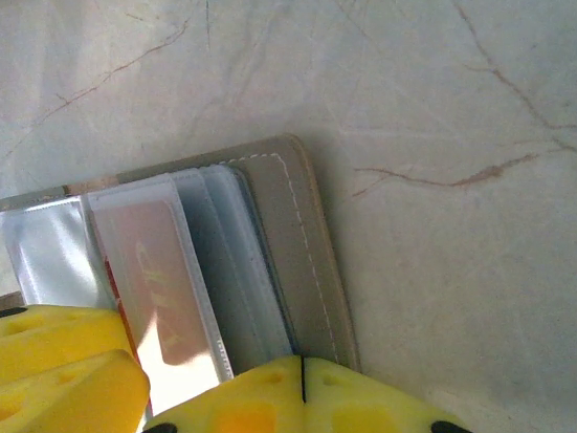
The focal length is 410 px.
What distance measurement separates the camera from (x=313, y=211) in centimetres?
8.3

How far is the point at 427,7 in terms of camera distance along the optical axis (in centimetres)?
6.4

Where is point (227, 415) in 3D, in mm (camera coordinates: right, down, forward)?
(-10, 34, 70)

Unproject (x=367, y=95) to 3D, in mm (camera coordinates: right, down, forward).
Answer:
(14, -21, 73)

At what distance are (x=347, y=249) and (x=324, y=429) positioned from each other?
3.4 centimetres

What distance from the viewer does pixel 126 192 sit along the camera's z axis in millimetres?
110

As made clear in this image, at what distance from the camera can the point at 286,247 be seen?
0.285 ft

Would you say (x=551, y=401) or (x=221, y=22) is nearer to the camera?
(x=551, y=401)

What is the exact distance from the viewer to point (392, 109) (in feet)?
0.233

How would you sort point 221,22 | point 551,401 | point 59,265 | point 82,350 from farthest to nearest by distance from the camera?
point 59,265
point 82,350
point 221,22
point 551,401

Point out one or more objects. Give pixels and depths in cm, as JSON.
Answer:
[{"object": "open holder", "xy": [302, 255], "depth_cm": 8.6}]

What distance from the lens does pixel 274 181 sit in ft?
0.279

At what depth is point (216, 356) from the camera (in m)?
0.103

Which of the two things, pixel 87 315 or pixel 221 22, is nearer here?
pixel 221 22

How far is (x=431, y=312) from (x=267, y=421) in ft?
0.116

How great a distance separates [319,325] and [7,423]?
0.214 feet

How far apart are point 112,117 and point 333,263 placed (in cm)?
8.0

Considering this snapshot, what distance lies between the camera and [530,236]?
6.3 cm
